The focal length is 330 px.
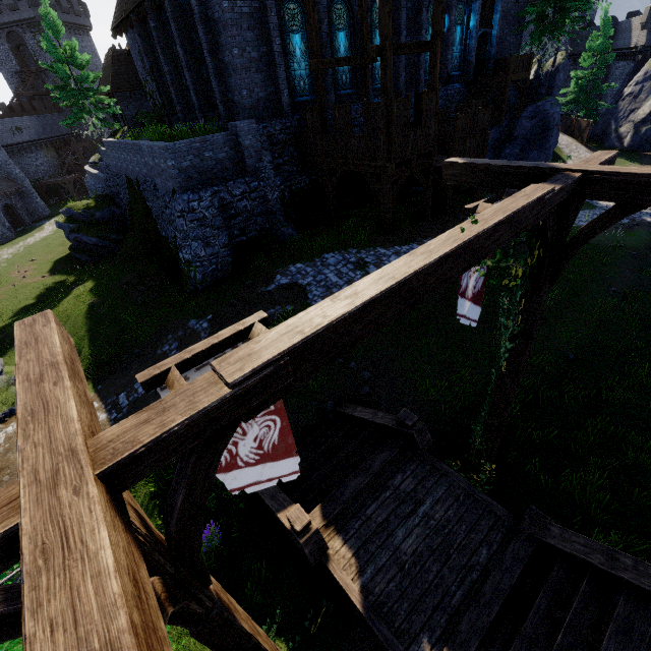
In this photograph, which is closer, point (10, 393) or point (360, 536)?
point (360, 536)

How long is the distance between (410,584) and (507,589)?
4.71 feet

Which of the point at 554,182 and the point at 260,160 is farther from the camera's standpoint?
the point at 260,160

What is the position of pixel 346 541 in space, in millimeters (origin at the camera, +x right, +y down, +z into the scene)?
(377, 3904, 5879)

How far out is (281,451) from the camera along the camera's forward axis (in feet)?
10.8

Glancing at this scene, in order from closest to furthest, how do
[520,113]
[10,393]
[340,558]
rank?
[340,558] < [10,393] < [520,113]

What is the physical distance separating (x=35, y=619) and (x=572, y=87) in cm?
5101

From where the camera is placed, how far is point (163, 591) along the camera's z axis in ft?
5.59

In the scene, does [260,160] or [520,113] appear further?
[520,113]

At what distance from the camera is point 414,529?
590cm

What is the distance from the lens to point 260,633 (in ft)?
12.0

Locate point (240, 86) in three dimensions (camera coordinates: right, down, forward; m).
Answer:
(-3.98, -11.18, 15.25)

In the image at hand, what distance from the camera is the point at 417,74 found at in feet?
69.9

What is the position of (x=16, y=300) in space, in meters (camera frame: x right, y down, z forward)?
(-20.73, -1.67, 21.86)

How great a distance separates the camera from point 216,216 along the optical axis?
14.6m

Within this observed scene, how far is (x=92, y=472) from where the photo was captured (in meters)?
1.40

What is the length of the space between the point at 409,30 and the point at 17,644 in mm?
27861

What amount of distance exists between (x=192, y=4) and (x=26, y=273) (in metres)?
23.4

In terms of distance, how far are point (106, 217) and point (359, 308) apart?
3075 centimetres

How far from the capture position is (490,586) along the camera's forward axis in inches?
197

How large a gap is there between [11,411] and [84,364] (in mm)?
2909

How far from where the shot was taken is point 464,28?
74.5 feet

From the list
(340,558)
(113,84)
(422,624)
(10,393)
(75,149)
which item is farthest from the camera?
(75,149)
